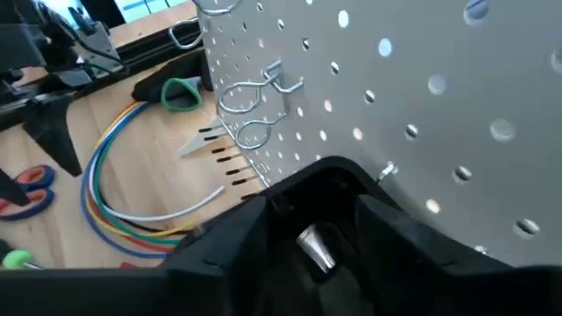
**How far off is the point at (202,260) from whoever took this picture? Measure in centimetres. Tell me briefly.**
Maybe 6.1 cm.

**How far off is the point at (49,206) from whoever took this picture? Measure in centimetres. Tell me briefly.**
Maybe 40.0 cm.

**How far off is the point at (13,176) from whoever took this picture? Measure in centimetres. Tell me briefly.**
Maybe 43.3 cm.

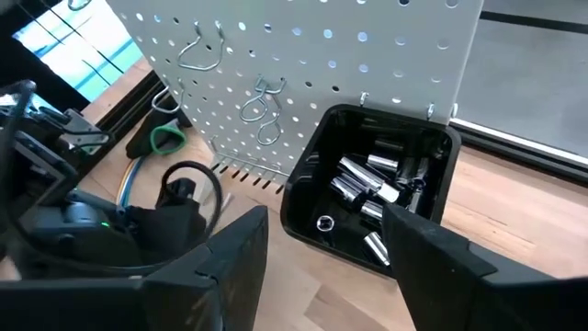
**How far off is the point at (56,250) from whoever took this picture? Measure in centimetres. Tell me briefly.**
Maybe 20.3 cm.

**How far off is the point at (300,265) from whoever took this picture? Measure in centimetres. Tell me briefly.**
Maybe 40.5 cm.

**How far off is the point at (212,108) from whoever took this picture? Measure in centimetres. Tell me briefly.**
Maybe 37.2 cm.

